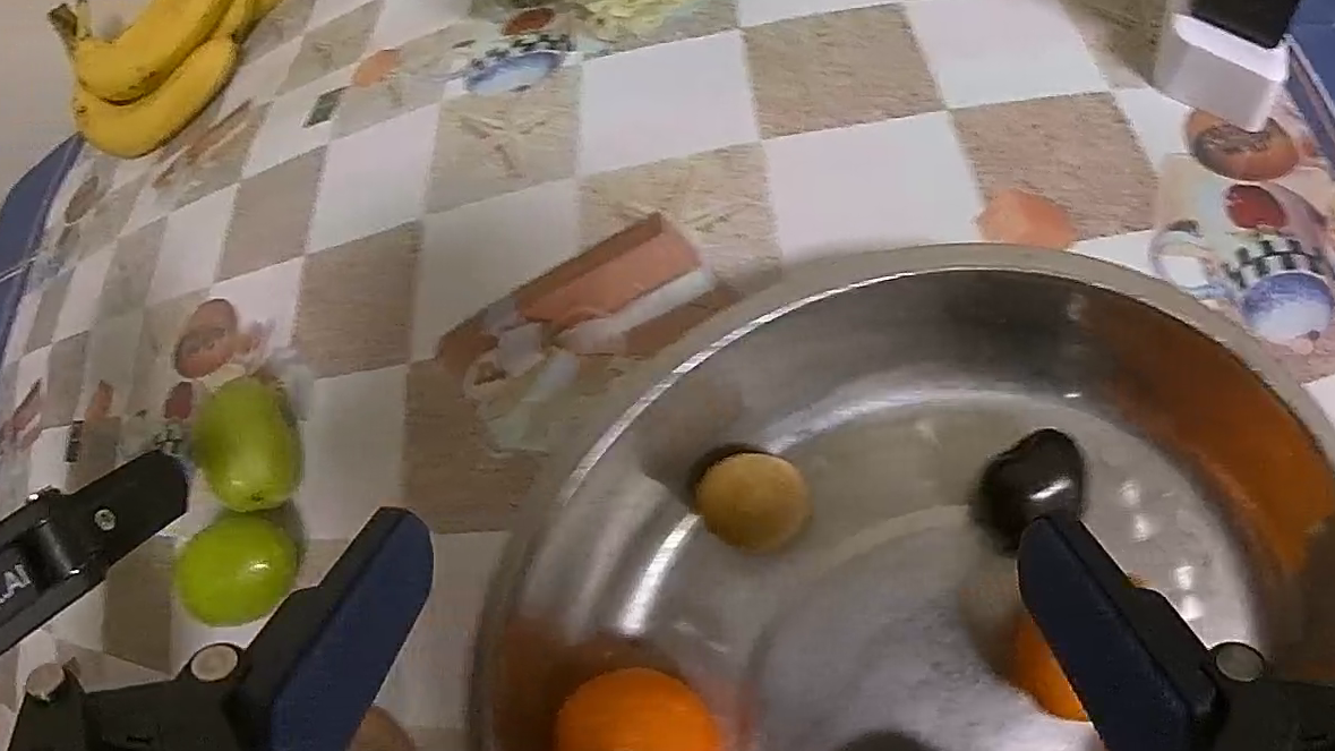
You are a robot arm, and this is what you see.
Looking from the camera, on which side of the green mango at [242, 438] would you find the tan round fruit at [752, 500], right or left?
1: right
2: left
1: right
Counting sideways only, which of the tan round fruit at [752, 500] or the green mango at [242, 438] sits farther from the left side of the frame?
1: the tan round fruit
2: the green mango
1: the tan round fruit
